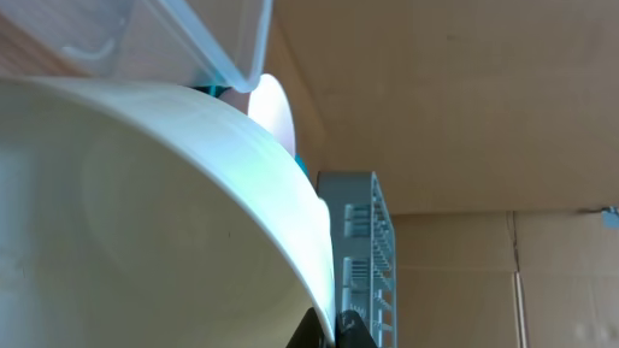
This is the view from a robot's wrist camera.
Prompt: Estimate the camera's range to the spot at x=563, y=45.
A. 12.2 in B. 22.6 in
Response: B.

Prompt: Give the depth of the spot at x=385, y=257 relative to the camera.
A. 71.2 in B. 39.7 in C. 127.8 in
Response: B.

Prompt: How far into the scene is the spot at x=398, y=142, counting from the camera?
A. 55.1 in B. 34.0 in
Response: B.

